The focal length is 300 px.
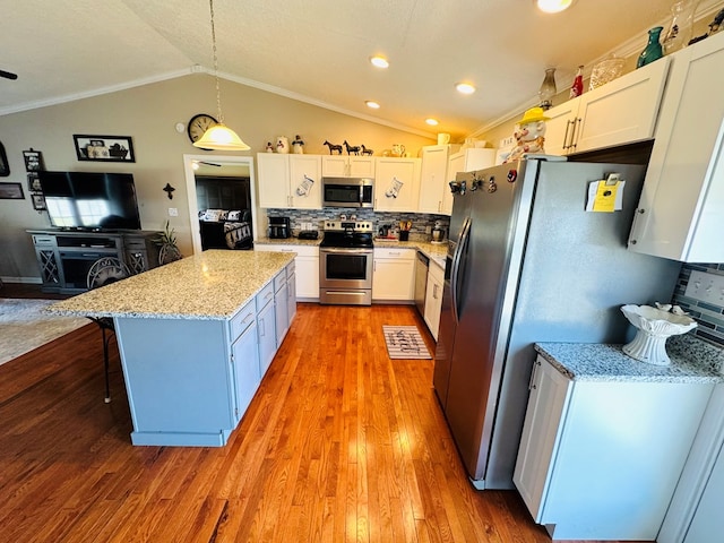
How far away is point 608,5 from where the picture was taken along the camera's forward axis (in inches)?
53.6

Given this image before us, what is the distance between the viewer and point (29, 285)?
182 inches

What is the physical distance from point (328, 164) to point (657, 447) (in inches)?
157

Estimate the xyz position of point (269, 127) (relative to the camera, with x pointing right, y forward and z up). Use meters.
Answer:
(-1.32, 4.27, 2.06)

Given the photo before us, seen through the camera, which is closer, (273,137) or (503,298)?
(503,298)

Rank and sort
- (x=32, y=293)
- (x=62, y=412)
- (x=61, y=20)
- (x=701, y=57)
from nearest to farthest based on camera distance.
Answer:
1. (x=701, y=57)
2. (x=62, y=412)
3. (x=61, y=20)
4. (x=32, y=293)

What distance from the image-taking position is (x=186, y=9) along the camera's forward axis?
8.26 ft

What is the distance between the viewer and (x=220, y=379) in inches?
68.8

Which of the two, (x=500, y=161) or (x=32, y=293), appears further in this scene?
(x=32, y=293)

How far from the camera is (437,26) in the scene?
5.99 feet

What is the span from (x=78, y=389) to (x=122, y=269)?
0.98 m

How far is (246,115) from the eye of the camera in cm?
423

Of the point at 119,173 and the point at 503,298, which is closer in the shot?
the point at 503,298

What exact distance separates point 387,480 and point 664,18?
2.64 meters

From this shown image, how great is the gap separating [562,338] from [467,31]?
1.83 metres

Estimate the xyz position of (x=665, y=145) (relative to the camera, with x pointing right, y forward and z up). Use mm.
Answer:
(1170, 1151, 486)

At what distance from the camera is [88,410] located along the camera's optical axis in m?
2.11

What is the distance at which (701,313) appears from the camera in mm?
1306

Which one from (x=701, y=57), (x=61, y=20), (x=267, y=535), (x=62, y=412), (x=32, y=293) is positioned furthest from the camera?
(x=32, y=293)

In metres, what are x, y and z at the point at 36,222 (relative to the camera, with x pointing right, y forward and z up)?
(-5.00, 4.60, 0.76)

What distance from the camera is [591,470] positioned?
131 centimetres

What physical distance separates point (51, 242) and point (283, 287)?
3.89 m

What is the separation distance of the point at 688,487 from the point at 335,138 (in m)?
4.56
